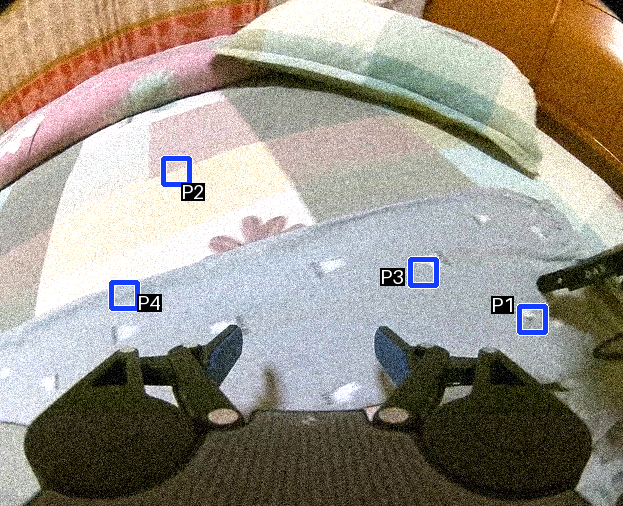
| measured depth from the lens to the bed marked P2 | 0.358 metres |
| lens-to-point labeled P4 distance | 0.237 metres |
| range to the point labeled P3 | 0.258 metres |
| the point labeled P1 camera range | 0.220 metres |
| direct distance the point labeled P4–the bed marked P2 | 0.199 metres |
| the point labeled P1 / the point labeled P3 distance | 0.126 metres |
